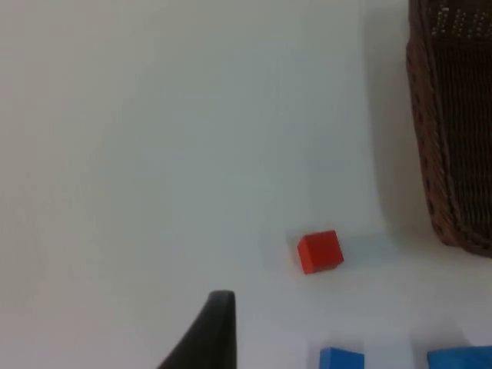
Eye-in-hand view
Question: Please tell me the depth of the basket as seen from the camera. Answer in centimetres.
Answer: Approximately 53.7 cm.

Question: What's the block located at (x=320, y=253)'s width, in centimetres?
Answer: Approximately 3.5 cm.

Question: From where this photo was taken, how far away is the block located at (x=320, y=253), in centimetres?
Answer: Approximately 40.6 cm.

